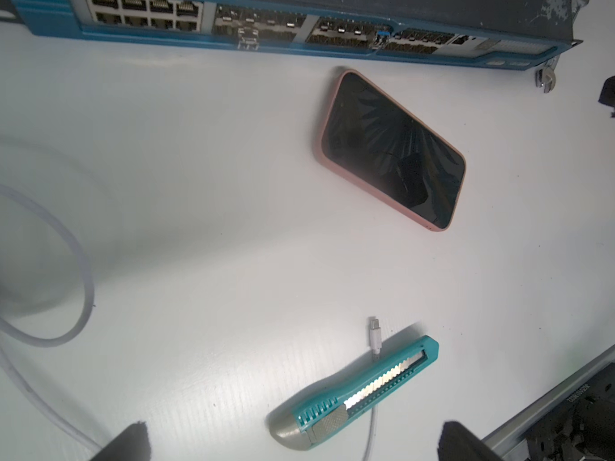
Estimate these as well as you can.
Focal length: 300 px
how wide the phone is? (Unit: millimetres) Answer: 78 millimetres
